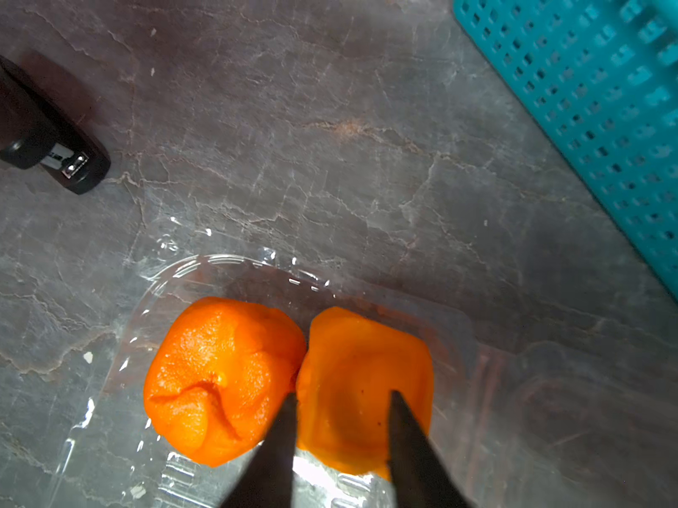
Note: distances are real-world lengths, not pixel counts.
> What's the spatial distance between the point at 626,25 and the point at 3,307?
35 cm.
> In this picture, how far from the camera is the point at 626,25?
11 cm.
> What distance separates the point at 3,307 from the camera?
18 cm.
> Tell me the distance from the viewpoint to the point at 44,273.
18 cm.
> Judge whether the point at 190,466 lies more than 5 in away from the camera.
Yes.
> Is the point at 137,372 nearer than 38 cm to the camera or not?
Yes.
